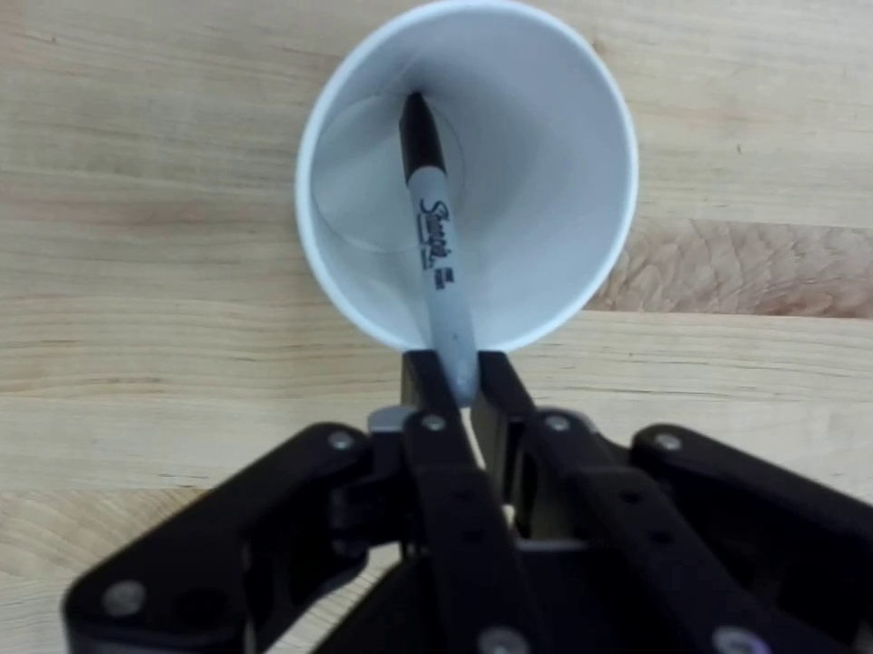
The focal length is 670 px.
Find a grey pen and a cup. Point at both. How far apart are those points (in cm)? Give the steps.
Grey pen: pixel (436, 228), depth ≈ 18.5 cm
Cup: pixel (552, 146), depth ≈ 19.4 cm
Difference in the image plane ≈ 4.3 cm
Depth difference = 19.4 − 18.5 = 0.9 cm
Straight-line distance = √(difference in the image plane² + depth difference²) = √(4.3² + 0.9²) = 4.4 cm
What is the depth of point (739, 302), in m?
0.31
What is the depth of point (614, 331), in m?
0.30
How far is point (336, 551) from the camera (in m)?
0.12
